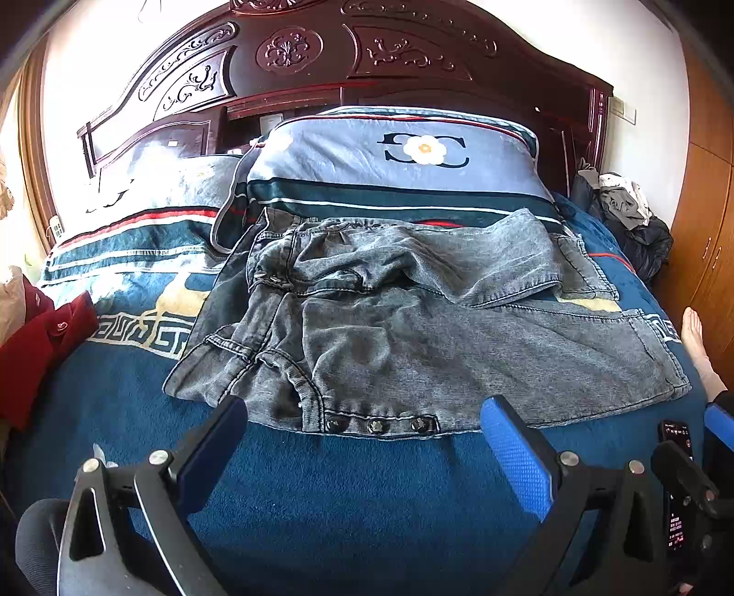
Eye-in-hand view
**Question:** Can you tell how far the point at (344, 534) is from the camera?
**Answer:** Approximately 140 mm.

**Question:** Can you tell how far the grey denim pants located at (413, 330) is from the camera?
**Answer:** Approximately 291 mm.

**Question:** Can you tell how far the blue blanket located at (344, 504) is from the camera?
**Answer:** Approximately 157 mm.

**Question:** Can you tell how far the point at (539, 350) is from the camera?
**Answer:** Approximately 260 mm.

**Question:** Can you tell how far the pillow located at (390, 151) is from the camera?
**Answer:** Approximately 478 mm.

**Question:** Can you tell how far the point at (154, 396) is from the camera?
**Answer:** Approximately 213 mm.

